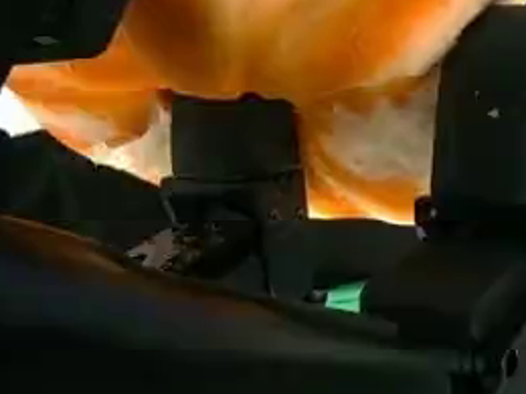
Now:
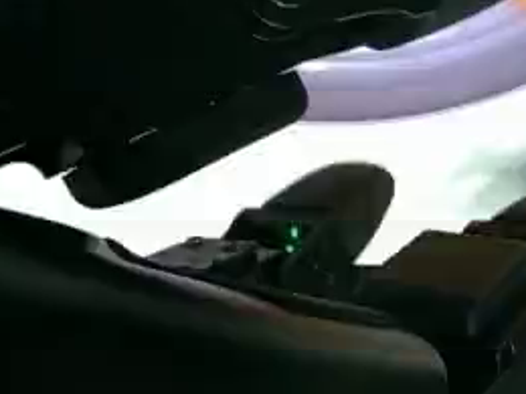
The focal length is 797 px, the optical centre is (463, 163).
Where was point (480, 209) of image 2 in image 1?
out of view
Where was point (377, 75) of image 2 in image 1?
out of view
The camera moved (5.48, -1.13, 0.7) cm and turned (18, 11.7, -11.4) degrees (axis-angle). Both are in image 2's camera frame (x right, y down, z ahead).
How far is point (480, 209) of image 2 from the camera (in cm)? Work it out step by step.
Match in image 1: out of view, so can't triangulate
Depth by eye ≈ 45.0 cm
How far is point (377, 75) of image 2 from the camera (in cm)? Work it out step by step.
Match in image 1: out of view, so can't triangulate
Depth by eye ≈ 28.4 cm
